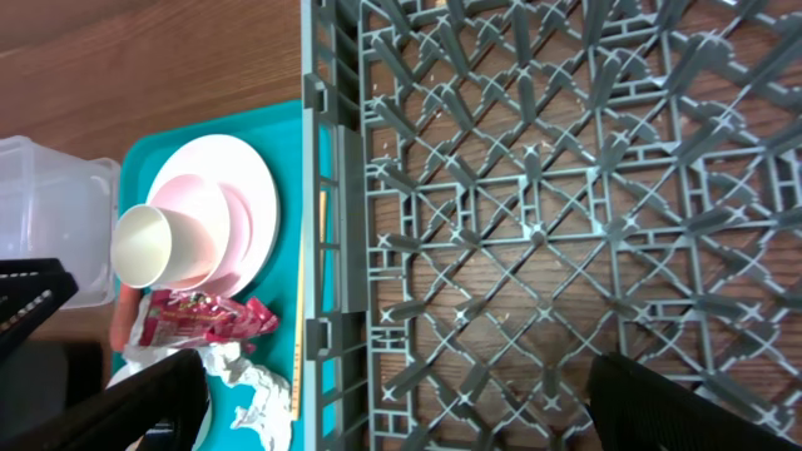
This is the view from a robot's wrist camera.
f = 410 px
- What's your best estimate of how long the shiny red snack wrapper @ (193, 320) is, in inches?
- 5.2 in.
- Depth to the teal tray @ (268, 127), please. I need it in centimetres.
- 45.0 cm.
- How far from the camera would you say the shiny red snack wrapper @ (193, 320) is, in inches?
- 15.9 in.
